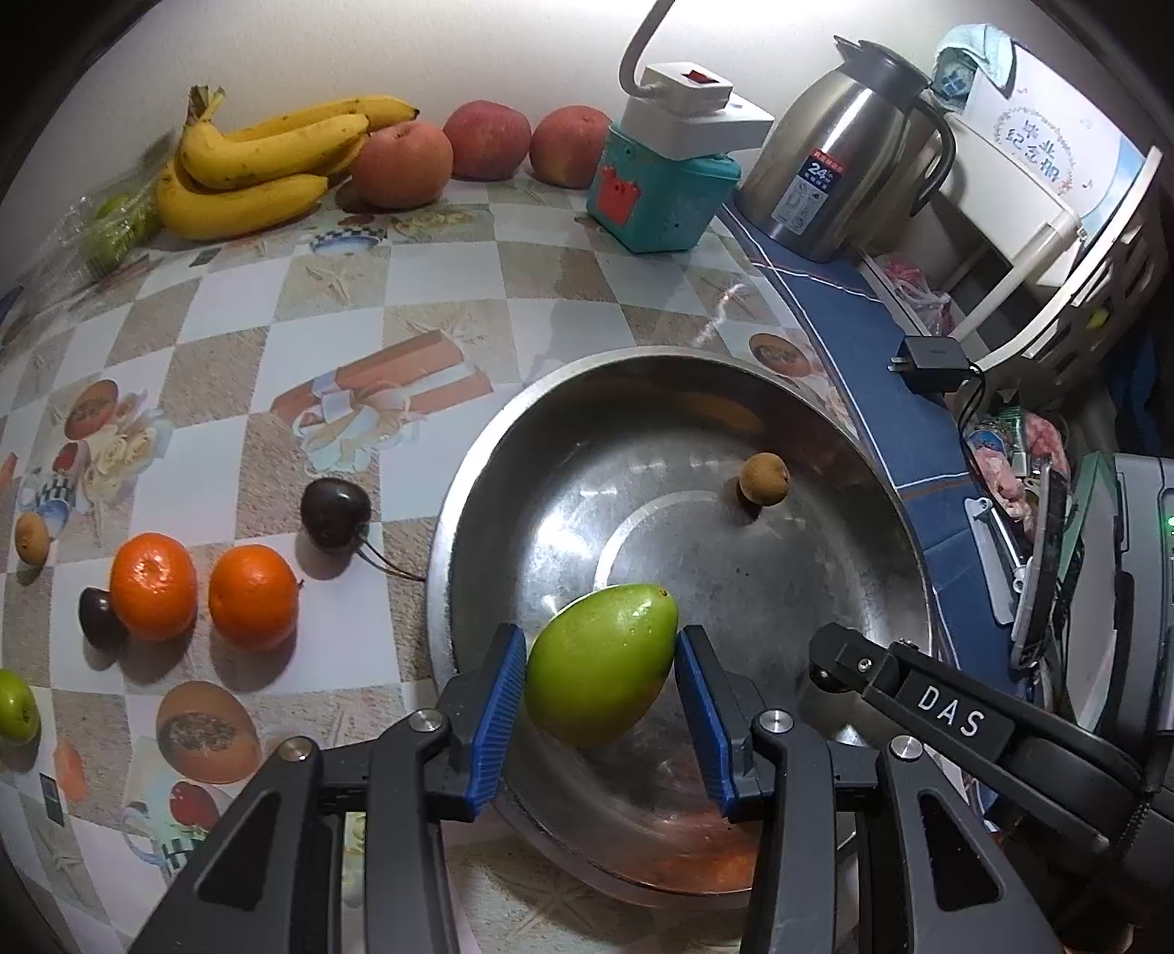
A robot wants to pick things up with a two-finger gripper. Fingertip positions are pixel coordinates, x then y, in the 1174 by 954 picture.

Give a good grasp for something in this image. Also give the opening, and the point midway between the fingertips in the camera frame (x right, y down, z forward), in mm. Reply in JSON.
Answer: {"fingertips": [[710, 443], [796, 531]], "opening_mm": 61, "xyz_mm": [77, -14, 209]}

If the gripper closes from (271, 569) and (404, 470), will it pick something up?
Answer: Yes

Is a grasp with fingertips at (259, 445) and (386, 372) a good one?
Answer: No

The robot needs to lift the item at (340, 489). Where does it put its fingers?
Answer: [[288, 558], [392, 488]]

